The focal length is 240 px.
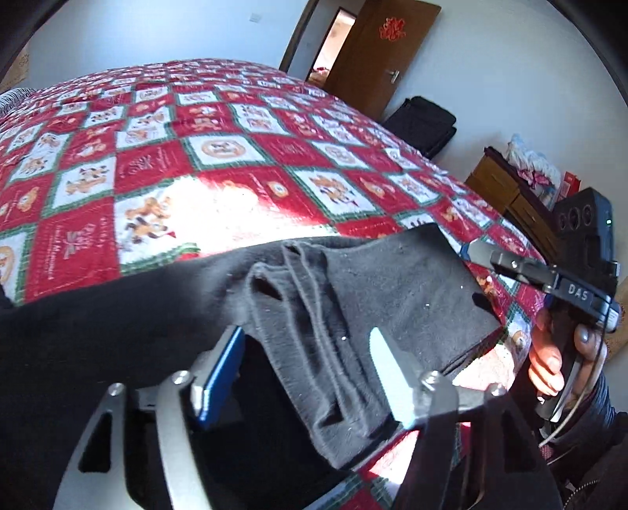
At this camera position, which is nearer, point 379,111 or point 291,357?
point 291,357

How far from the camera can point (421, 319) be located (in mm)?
162

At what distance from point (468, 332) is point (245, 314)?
17.8 cm

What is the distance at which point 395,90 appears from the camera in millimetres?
1807

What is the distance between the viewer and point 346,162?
1.126ft

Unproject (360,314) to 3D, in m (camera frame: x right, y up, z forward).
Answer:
(0.034, -0.030, 0.147)

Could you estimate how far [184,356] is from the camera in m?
0.101

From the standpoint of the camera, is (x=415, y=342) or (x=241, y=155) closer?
(x=415, y=342)

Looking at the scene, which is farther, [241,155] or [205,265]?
[241,155]

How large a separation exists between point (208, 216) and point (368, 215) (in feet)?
0.552

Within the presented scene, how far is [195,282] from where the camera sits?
122 mm

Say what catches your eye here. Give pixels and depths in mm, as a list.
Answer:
- pants (392, 290): 166 mm

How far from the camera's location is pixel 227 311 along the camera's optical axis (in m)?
0.122

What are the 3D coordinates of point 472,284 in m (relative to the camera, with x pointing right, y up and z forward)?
(0.162, -0.017, 0.194)

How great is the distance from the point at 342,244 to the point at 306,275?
0.173ft

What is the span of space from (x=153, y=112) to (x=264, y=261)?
37.7cm

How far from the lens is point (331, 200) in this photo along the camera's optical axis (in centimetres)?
24.8

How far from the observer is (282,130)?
35.7cm
